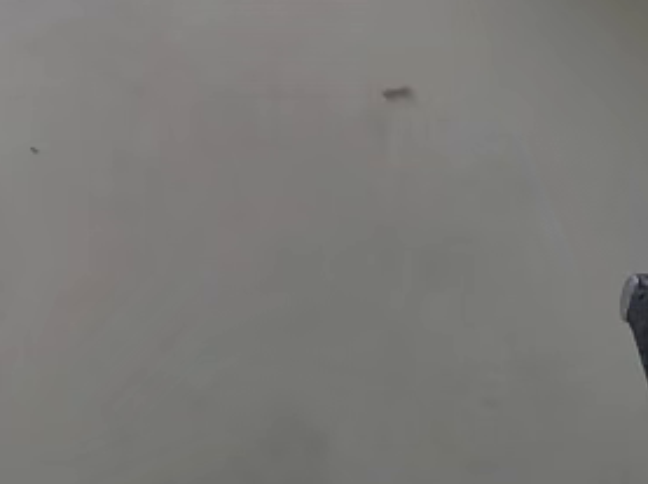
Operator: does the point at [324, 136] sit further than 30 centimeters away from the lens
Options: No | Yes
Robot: No
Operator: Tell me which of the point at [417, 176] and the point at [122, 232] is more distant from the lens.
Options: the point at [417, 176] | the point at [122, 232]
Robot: the point at [417, 176]
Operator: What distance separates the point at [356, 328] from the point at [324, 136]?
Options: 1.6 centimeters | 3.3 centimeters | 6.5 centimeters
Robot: 3.3 centimeters
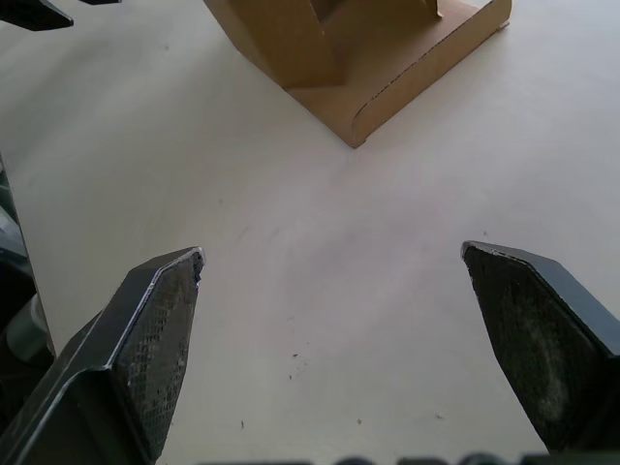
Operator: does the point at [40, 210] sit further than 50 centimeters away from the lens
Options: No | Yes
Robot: No
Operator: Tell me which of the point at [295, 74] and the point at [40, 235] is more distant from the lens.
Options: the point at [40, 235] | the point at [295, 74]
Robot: the point at [40, 235]
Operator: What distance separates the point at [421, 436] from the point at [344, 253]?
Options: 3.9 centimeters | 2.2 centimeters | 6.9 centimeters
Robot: 6.9 centimeters
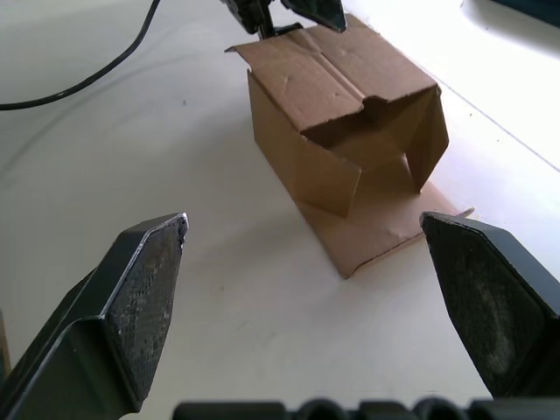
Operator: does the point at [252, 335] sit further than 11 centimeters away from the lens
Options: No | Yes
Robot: Yes
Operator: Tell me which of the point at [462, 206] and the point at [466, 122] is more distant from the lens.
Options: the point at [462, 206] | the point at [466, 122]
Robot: the point at [466, 122]
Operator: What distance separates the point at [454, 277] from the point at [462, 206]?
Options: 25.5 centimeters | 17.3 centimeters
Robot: 17.3 centimeters
